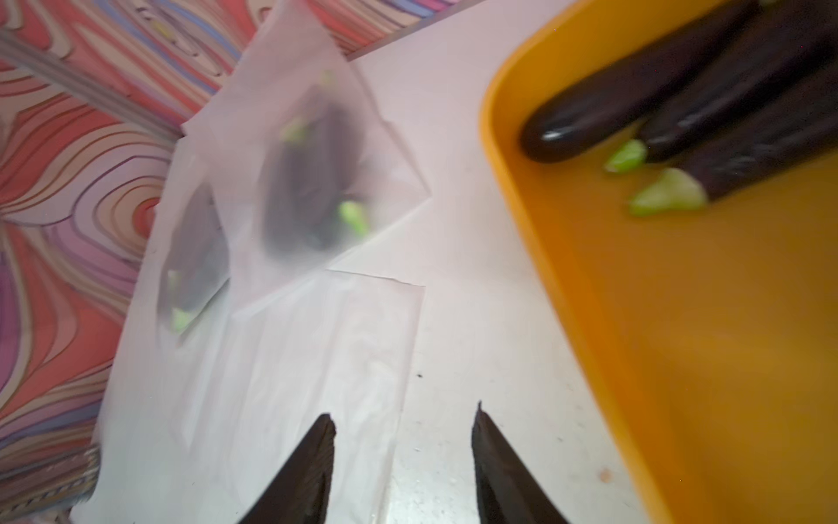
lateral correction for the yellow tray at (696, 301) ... right
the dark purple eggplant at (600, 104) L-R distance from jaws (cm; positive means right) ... +12.7
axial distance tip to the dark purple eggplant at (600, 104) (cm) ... 15.3
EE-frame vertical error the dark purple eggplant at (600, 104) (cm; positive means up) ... +8.8
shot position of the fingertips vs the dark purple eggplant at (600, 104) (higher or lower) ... lower
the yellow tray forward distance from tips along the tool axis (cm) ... 8.0
